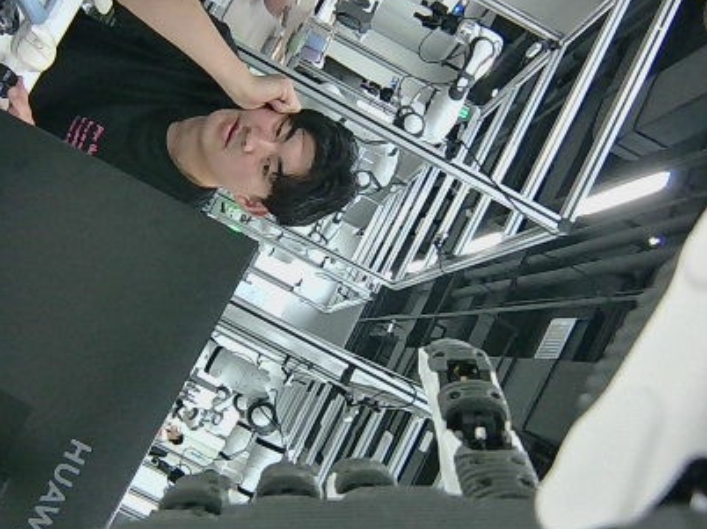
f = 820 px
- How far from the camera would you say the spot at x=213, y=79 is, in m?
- Its depth is about 1.40 metres.
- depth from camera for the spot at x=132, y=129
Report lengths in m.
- That's 1.35 metres.
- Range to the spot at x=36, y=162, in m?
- Around 0.69 metres.
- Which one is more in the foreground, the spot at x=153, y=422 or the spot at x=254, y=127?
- The spot at x=153, y=422 is the nearer one.
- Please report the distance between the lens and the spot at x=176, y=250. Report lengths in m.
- That's 0.68 metres.
